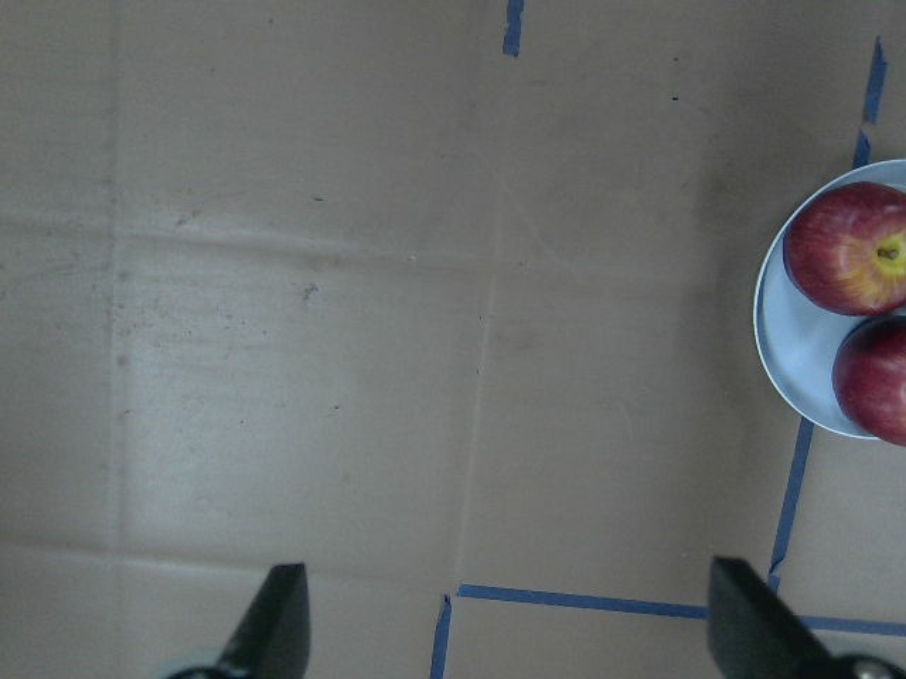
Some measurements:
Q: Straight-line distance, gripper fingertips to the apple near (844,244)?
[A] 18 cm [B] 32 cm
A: [B]
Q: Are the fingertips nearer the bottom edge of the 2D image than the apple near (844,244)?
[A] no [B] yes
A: [B]
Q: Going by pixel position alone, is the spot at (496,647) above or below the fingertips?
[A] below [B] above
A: [A]
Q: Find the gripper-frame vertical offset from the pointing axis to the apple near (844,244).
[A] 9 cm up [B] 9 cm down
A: [A]
